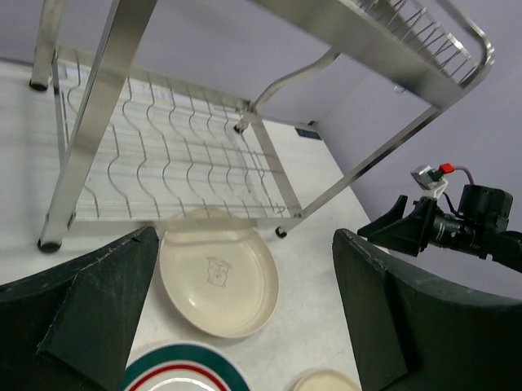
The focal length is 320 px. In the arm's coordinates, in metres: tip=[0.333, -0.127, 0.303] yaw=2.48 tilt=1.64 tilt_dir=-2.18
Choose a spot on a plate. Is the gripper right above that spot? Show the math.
Plate: at (220, 278)
Going straight down, the gripper lands at: (85, 376)
Gap right in the picture ~ 0.137 m
Gap up in the picture ~ 0.153 m
Picture right, in the arm's axes = (cos(yaw), sin(yaw)) = (cos(2.48), sin(2.48)) = (-0.789, 0.614)
Picture up, in the arm's axes = (-sin(yaw), cos(yaw)) = (-0.614, -0.789)
Move = gap right * picture right + gap up * picture up = 0.137 * (-0.789, 0.614) + 0.153 * (-0.614, -0.789) = (-0.202, -0.037) m
Target = tip + move = (0.333, -0.127) + (-0.202, -0.037) = (0.131, -0.164) m
Distance to move = sqrt((-0.202)**2 + (-0.037)**2) = 0.205 m
Lined up (within 0.02 m)? 0.205 >= 0.02, so no
